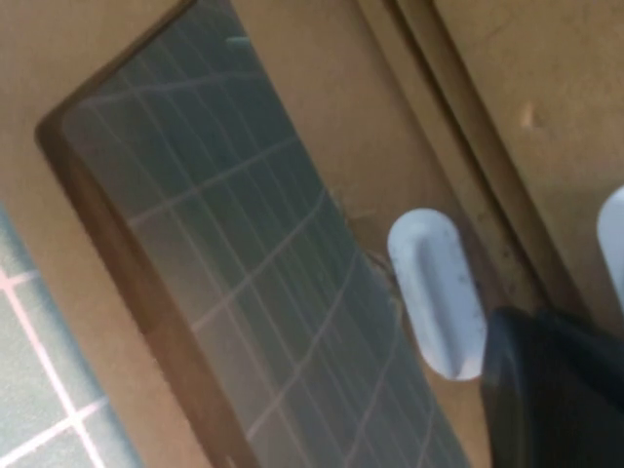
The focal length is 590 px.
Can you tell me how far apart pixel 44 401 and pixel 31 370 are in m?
0.011

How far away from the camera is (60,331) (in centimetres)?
20.3

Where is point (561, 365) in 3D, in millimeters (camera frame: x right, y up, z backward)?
(34, -17, -80)

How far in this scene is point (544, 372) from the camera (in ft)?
0.248

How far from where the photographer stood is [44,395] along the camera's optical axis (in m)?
0.192

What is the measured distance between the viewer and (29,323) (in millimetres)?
196

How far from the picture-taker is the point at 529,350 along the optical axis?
8.5 cm

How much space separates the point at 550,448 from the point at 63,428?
0.592 feet

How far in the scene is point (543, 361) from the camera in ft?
0.265

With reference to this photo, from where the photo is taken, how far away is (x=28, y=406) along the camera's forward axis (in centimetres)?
18.8

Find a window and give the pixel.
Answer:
(244, 283)

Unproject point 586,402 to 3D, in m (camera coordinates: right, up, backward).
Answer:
(0.029, -0.017, -0.061)

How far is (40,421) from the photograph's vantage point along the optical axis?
0.618 ft
